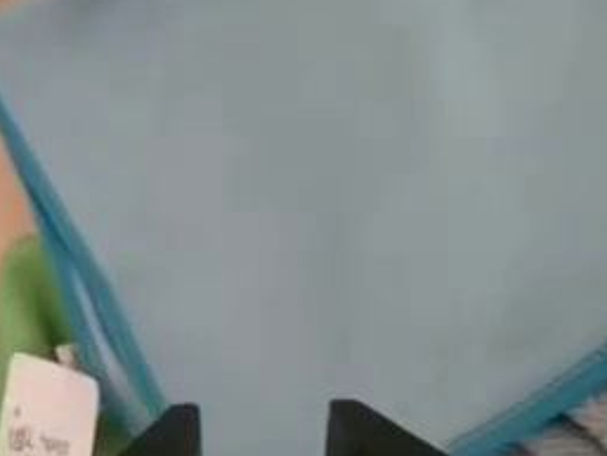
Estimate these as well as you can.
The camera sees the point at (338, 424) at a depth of 10.1 cm.
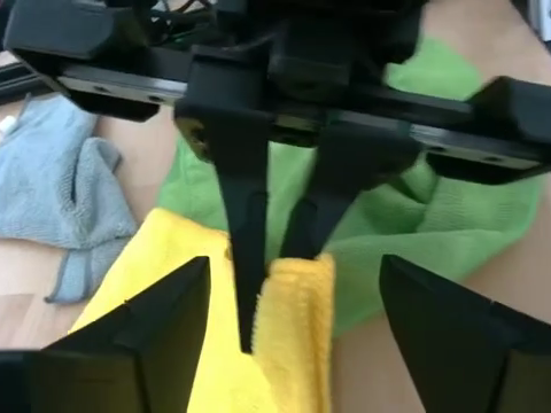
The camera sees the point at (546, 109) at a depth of 10.7 cm.
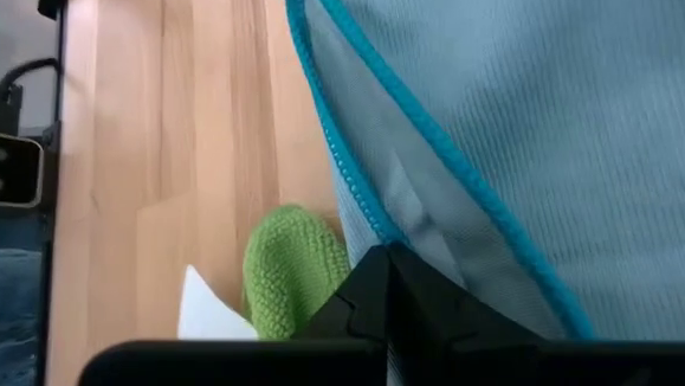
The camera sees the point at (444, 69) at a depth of 10.3 cm.
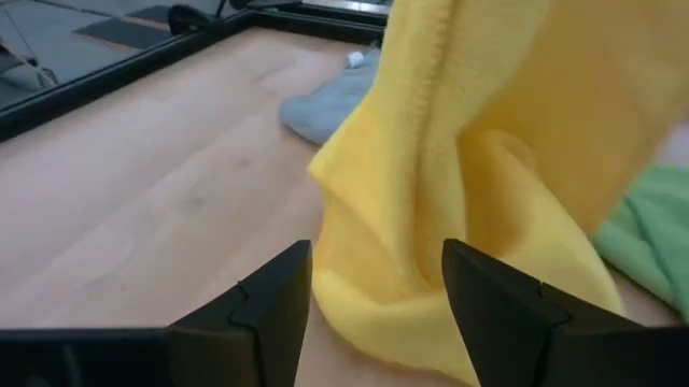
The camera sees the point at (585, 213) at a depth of 15.9 cm.
